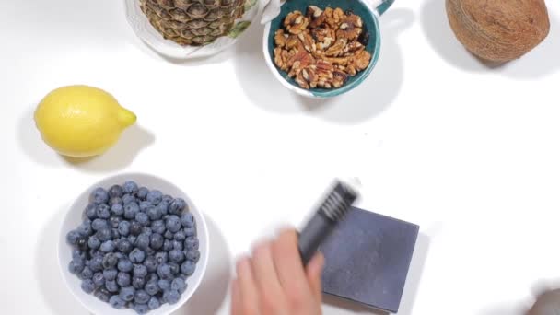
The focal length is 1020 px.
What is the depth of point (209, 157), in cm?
102.7
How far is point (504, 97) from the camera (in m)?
1.052
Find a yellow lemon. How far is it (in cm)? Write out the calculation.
Position in the image: (81, 121)
Opposite edges: (35, 119), (134, 122)
Size in the image = √((134 − 35)² + (122 − 119)²) = 99 px
True size ≈ 9.4 cm
Depth = focal length × true size ÷ size in the image = 1020 × 9.4 ÷ 99 = 96.8 cm
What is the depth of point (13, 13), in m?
1.036
